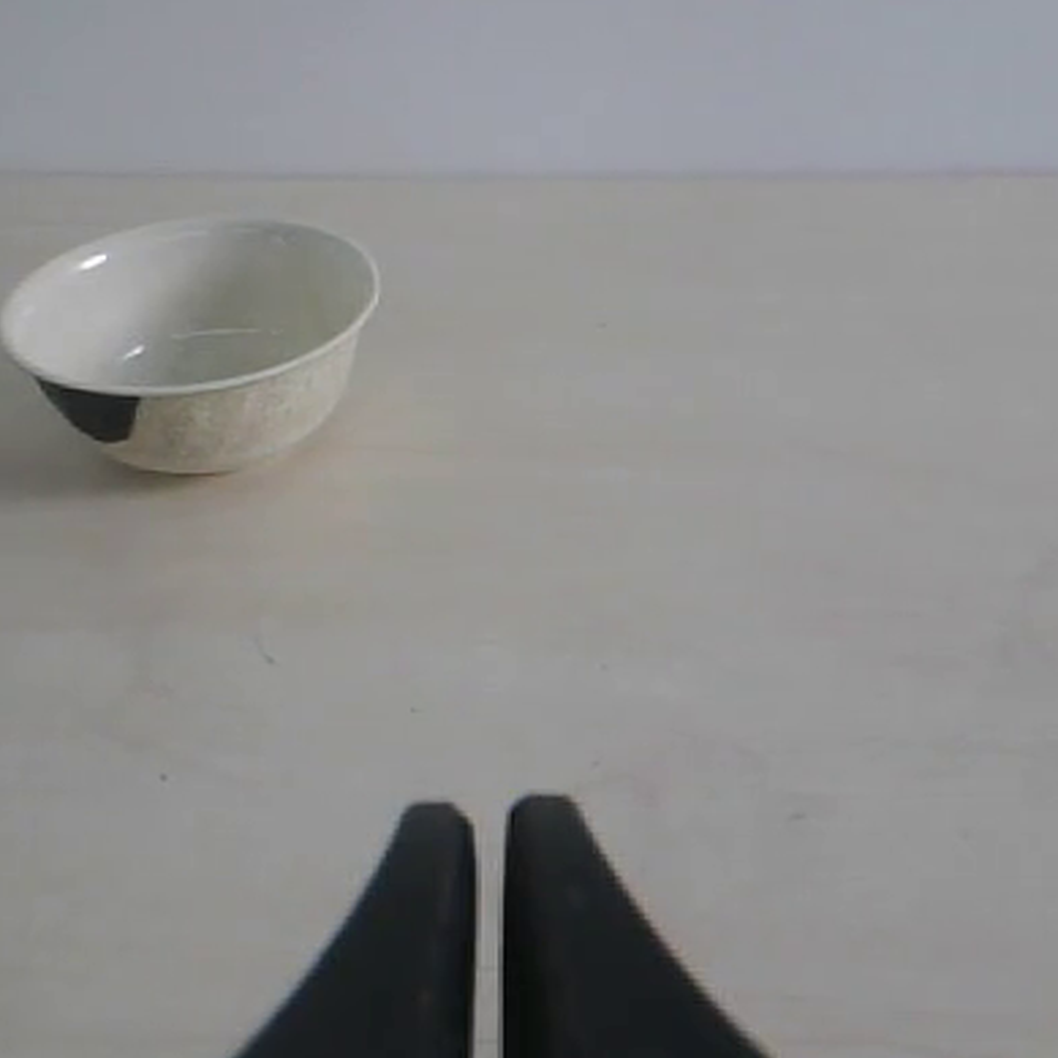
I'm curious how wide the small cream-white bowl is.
0.112m

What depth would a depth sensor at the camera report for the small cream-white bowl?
0.502m

